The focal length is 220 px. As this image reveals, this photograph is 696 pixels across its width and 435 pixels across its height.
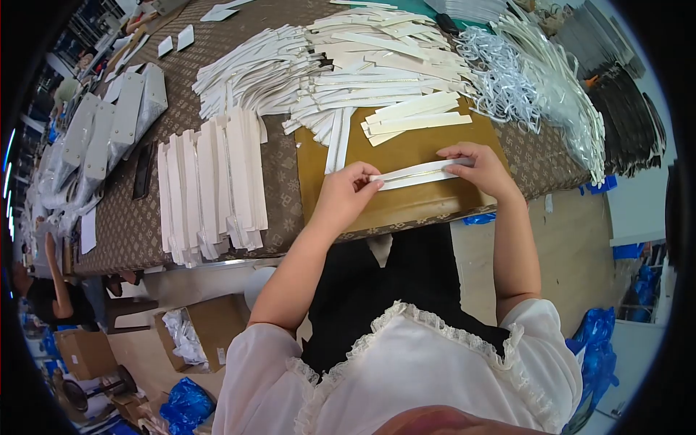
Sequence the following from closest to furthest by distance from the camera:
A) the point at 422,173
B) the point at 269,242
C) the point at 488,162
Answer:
1. the point at 488,162
2. the point at 422,173
3. the point at 269,242

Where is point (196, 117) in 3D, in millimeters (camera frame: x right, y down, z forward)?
(-384, -256, 442)

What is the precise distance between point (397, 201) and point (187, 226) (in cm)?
38.7

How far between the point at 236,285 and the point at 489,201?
1.255m

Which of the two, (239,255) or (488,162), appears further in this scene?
(239,255)

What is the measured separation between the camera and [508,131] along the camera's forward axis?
0.396 meters

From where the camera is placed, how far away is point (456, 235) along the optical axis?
3.300 feet

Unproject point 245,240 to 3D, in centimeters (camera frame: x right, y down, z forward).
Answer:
(-16.9, 4.3, 35.5)

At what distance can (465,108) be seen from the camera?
0.396m

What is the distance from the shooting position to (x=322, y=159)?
1.276 ft

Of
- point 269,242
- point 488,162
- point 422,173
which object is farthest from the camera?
point 269,242

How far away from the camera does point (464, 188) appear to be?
14.53 inches

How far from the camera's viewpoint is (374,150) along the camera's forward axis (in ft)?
1.268

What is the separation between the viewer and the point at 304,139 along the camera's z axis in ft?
1.314

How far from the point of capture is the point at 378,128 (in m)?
0.392

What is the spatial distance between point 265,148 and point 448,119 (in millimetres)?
377

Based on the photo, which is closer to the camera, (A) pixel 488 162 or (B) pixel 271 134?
(A) pixel 488 162

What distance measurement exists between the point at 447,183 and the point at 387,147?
12.7 centimetres

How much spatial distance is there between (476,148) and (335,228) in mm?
250

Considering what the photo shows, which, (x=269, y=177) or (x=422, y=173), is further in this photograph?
(x=269, y=177)

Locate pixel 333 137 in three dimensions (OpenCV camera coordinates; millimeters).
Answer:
(-20, -145, 393)

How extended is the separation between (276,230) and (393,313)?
0.789 ft

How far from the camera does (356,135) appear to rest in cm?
39.3
